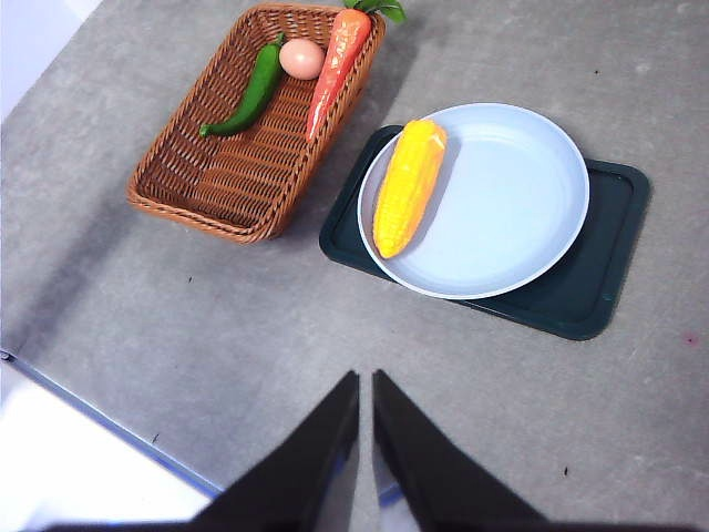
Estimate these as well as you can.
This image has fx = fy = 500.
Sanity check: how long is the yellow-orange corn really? Based on the photo, the length of the yellow-orange corn is estimated at 13.1 cm.
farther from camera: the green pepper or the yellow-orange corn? Of the green pepper and the yellow-orange corn, the camera is farther from the green pepper.
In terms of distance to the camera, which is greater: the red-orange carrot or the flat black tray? When the red-orange carrot and the flat black tray are compared by camera distance, the farther is the red-orange carrot.
